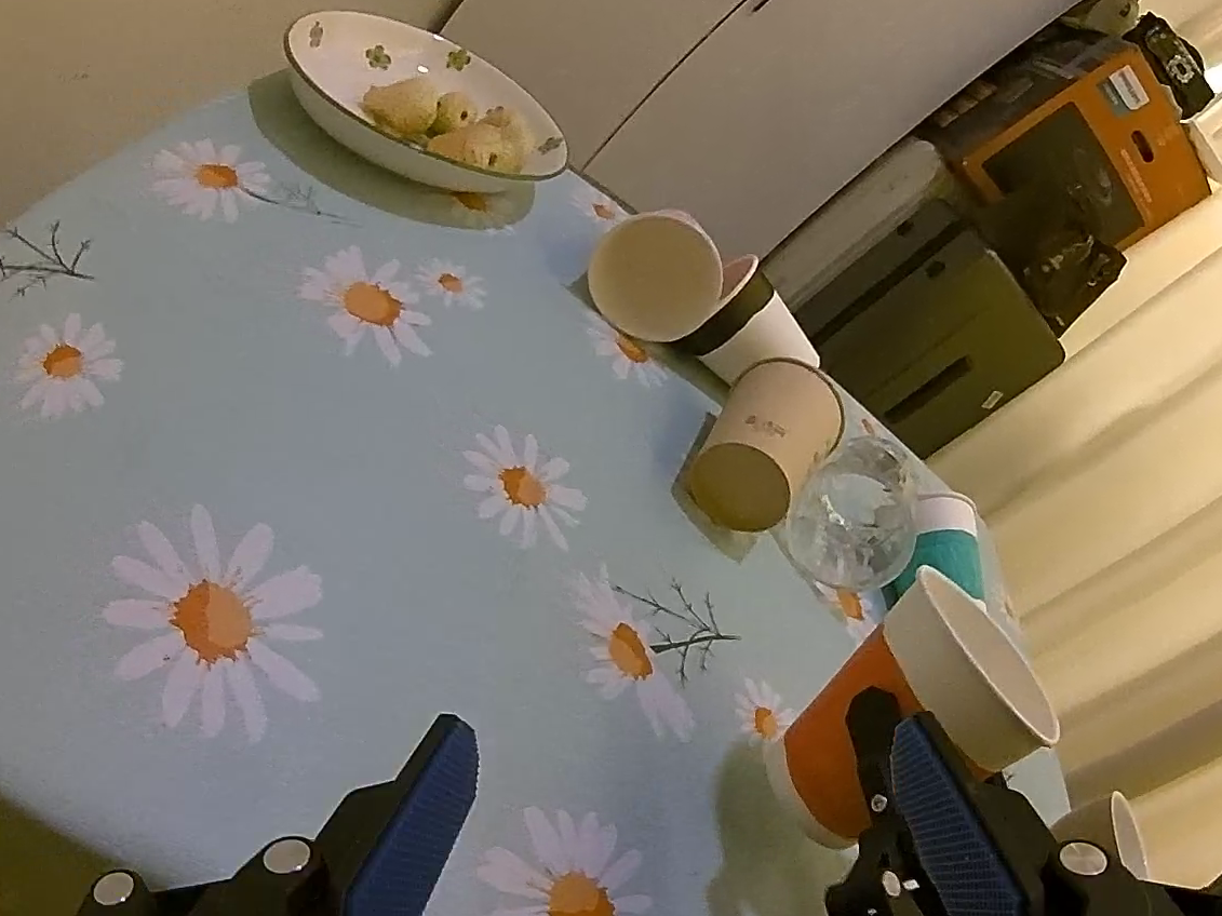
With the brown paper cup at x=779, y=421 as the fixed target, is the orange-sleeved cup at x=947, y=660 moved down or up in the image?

Up.

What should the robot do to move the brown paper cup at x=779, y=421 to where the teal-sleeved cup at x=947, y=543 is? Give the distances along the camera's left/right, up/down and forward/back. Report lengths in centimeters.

Right by 12.5 centimetres, then down by 5.9 centimetres, then forward by 9.3 centimetres.

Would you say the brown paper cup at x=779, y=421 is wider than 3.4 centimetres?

Yes.

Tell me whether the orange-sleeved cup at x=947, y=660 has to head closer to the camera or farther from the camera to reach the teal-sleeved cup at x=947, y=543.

Farther.

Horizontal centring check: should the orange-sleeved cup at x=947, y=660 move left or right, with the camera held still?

Left.

